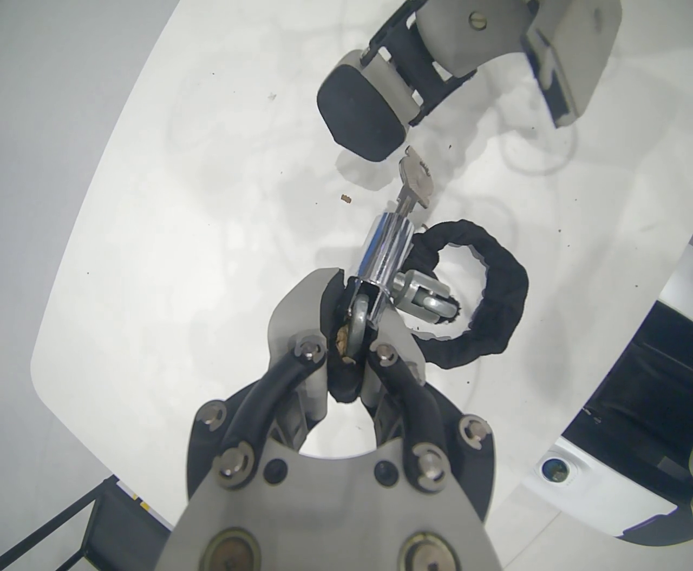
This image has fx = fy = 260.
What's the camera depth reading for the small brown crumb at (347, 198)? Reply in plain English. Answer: The depth is 25.7 centimetres.
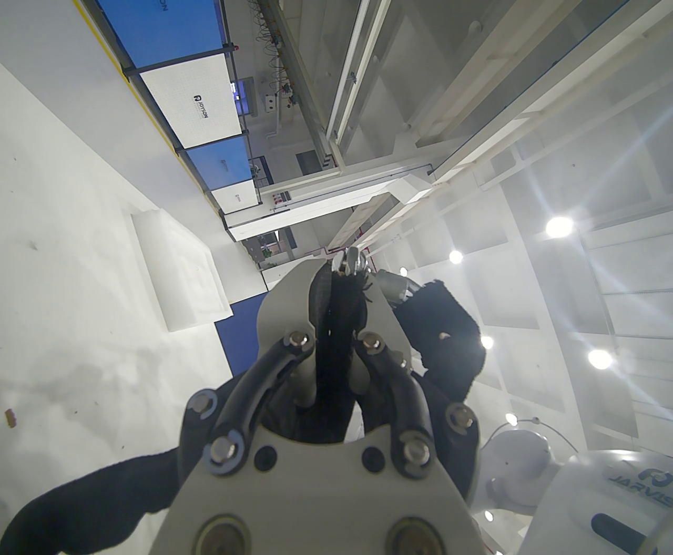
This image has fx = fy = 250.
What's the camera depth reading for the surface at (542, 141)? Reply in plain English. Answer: The depth is 319.7 centimetres.
